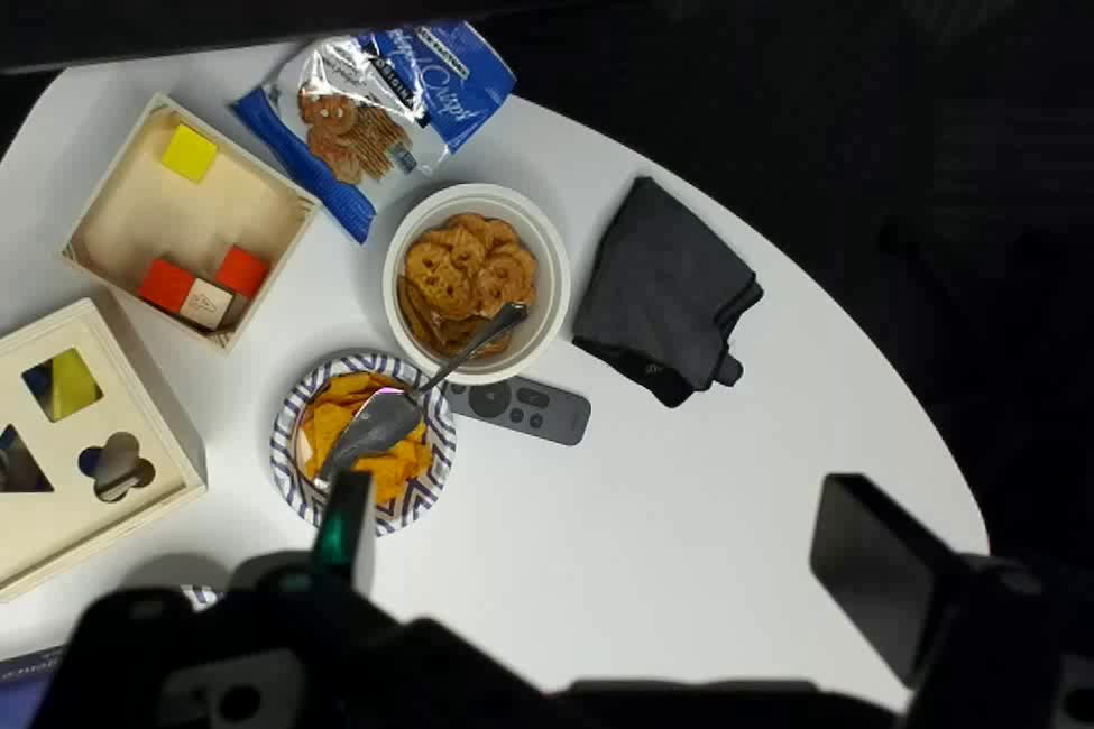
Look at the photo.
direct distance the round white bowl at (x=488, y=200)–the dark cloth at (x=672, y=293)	19.5 cm
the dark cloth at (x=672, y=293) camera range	72.2 cm
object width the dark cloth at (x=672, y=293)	14.1 cm
